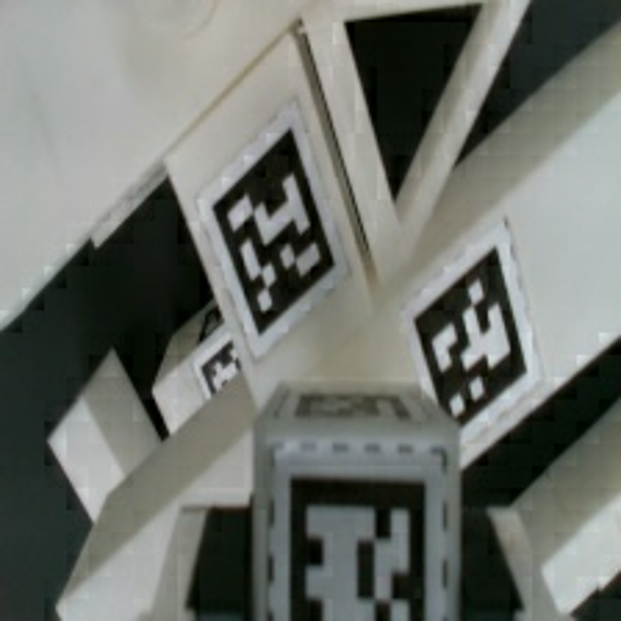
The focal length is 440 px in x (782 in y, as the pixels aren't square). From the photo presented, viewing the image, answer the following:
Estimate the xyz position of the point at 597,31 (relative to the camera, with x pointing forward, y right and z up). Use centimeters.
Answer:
(18.3, 11.8, 6.4)

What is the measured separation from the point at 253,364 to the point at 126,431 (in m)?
0.115

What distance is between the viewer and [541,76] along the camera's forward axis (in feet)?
0.612

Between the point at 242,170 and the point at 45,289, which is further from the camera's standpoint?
the point at 45,289

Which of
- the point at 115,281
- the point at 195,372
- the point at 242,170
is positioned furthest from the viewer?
the point at 115,281

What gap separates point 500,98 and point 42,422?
9.15 inches

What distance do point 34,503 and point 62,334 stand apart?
58mm

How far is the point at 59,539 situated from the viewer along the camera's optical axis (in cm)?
23.0

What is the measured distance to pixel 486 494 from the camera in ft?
0.733

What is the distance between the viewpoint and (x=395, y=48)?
7.29 inches

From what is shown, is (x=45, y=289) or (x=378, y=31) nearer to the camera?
(x=378, y=31)

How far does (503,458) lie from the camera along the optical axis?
0.721ft

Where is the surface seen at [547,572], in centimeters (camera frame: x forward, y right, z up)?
(19.6, 10.3, -6.7)

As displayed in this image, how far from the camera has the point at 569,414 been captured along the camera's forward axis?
0.215 meters

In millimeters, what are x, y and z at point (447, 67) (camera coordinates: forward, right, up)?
(187, 56, 57)

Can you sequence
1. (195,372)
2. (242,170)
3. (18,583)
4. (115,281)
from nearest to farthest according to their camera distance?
(242,170) → (195,372) → (115,281) → (18,583)

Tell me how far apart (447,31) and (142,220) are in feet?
0.465

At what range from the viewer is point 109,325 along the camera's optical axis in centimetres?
21.0

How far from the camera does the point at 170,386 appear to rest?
0.184 metres

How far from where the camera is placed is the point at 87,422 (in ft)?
0.611

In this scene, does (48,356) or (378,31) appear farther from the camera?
(48,356)

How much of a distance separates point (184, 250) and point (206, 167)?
0.347 feet

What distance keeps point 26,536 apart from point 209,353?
0.131m
